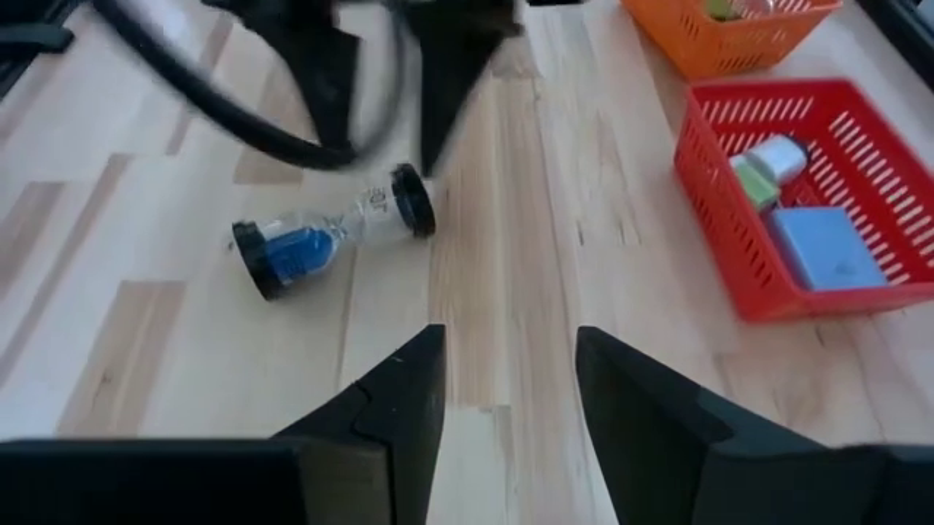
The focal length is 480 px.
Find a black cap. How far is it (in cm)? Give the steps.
Position in the image: (416, 210)
Edge pixels: (399, 167), (427, 237)
Apparent size = sqrt((427 - 399)**2 + (237 - 167)**2) = 75 px
True size ~ 4.3 cm
Distance = focal length * true size / apparent size = 480 * 4.3 / 75 = 27.5 cm
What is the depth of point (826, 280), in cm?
24.9
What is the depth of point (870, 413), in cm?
24.2
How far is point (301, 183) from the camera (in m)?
0.313
